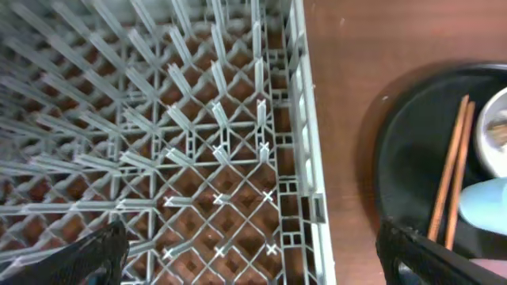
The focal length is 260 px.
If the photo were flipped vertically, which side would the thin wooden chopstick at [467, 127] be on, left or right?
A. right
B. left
A
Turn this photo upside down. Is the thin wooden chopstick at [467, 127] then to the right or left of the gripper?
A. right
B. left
B
